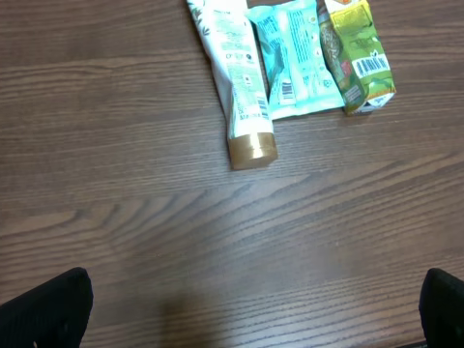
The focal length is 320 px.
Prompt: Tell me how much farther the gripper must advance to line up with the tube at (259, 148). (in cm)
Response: 21.5 centimetres along the approach axis.

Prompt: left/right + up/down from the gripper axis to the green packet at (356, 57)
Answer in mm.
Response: It's 107 millimetres to the right and 39 millimetres up.

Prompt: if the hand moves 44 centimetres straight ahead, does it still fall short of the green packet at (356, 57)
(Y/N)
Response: N

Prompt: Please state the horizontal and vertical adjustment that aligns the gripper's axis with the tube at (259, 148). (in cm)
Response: The sideways and vertical offset from the gripper's axis to the tube at (259, 148) is 0.9 centimetres to the right and 3.9 centimetres down.

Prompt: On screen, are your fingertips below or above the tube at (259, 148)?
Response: The fingertips appear below the tube at (259, 148) in the photo.

